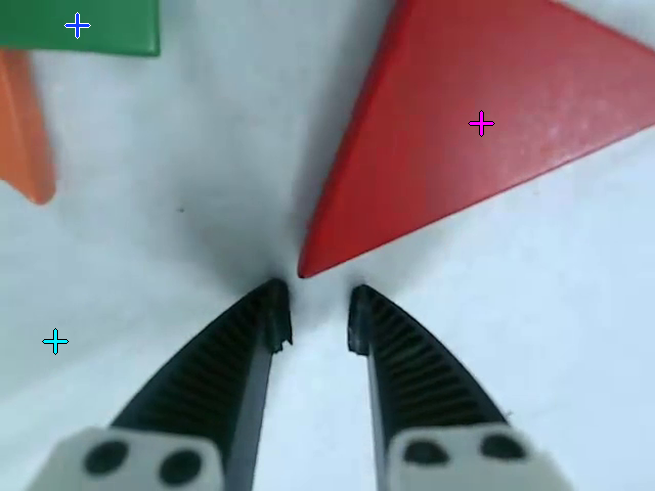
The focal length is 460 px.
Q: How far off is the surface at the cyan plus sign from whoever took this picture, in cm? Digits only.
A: 12.8
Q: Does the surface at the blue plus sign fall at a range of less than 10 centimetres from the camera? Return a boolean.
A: true
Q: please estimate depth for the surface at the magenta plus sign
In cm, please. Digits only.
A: 9.6
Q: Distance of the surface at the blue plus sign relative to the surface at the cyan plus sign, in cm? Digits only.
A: 8.8
